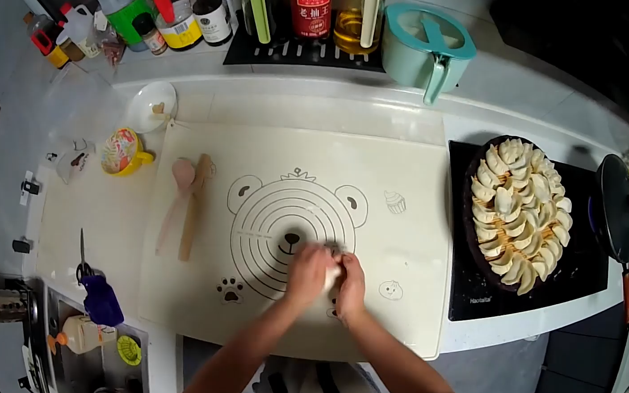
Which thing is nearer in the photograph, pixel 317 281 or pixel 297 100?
pixel 317 281

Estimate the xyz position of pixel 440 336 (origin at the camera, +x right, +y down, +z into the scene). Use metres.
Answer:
(0.287, 0.316, 0.516)

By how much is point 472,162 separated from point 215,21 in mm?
619

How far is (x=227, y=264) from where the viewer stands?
56.3 centimetres

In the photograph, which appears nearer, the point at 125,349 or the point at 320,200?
the point at 320,200

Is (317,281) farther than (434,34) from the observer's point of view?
Yes

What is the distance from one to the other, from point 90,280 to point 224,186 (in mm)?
466

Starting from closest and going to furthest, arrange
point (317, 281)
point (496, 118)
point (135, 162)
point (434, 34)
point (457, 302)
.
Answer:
point (434, 34)
point (317, 281)
point (457, 302)
point (135, 162)
point (496, 118)

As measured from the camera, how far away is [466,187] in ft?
1.665

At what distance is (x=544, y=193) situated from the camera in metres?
0.483

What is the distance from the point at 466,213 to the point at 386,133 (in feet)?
0.879

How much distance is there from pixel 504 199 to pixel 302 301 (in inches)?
17.55

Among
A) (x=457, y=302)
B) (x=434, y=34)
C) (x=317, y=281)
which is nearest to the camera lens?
(x=434, y=34)

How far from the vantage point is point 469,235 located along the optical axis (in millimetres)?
486

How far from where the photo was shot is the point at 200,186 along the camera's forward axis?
576 millimetres

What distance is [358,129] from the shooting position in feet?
2.082

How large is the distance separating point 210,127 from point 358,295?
510 mm

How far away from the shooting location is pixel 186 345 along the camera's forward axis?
638 millimetres

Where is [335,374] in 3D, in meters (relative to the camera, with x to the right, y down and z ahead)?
(0.053, 0.418, 0.548)

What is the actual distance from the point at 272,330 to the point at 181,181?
0.401 metres

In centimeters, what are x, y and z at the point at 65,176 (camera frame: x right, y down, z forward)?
(-71.6, -5.4, 54.6)

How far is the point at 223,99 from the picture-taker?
25.49 inches

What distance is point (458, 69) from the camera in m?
0.368
